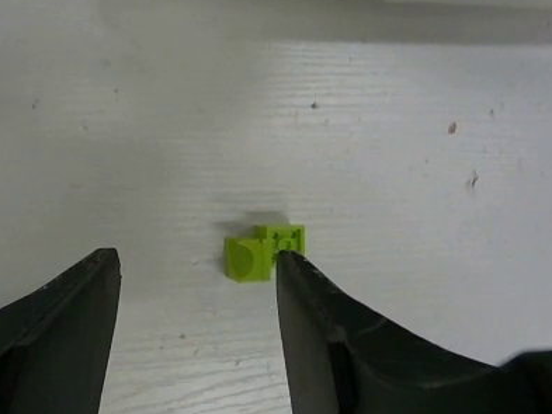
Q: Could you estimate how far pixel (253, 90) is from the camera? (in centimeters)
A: 22.0 cm
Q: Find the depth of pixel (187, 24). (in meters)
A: 0.210 m
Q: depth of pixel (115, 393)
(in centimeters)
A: 20.0 cm
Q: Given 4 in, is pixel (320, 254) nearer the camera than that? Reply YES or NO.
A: NO
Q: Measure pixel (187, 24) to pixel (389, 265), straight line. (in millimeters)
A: 133 mm
